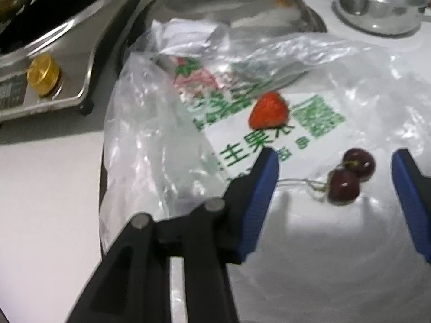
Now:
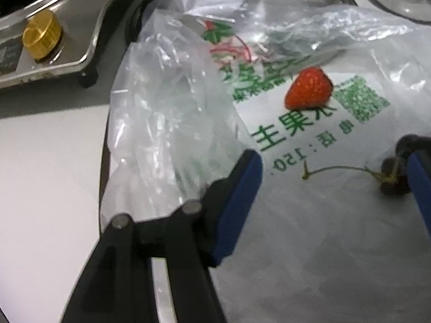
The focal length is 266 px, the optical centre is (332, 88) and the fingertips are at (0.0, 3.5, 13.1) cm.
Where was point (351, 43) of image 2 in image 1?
[306, 66]
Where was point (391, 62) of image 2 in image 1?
[347, 80]
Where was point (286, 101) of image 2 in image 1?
[249, 122]
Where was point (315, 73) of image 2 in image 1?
[272, 97]
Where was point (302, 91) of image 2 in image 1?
[261, 113]
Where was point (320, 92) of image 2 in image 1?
[277, 114]
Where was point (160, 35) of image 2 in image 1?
[138, 76]
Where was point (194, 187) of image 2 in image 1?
[169, 196]
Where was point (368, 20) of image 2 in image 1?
[318, 46]
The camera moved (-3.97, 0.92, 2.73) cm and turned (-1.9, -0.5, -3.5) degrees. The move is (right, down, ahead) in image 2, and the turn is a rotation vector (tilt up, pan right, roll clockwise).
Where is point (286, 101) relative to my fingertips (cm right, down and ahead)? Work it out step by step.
In image 1: (249, 122)
Lens distortion: too large to triangulate
Depth by eye ≈ 21.6 cm
Right of the camera = (x - centre x) · depth / focal length = (286 - 332) · 21.6 / 266 = -3.7 cm
Down from the camera = (y - centre y) · depth / focal length = (101 - 88) · 21.6 / 266 = 1.1 cm
From the fingertips = (right, down, depth) - fingertips = (-3.7, 1.1, 21.6) - (0.0, 3.5, 13.1) = (-3.7, -2.4, 8.5) cm
Between the fingers? no
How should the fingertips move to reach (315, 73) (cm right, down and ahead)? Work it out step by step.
In image 1: (272, 97)
Lens distortion: small
Without the rotation = (272, 97) rotated by (1.9, 0.5, 3.5) degrees = (274, 85)
Parallax in x = 274 - 315 = -41 px
Pixels from centre = 274 - 332 = -58 px
Depth = (focal length · move right - pixels from centre · move ahead) / parallax = (266 · (-3.97) - (-58) · 2.73) / (-41) = (-1056.02 - (-158.34)) / (-41) = -897.68 / (-41) = 21.9 cm
Right of the camera = (x - centre x) · depth / focal length = (315 - 332) · 21.9 / 266 = -1.4 cm
Down from the camera = (y - centre y) · depth / focal length = (73 - 88) · 21.9 / 266 = -1.2 cm
From the fingertips = (right, down, depth) - fingertips = (-1.4, -1.2, 21.9) - (0.0, 3.5, 13.1) = (-1.4, -4.7, 8.8) cm
Between the fingers? no
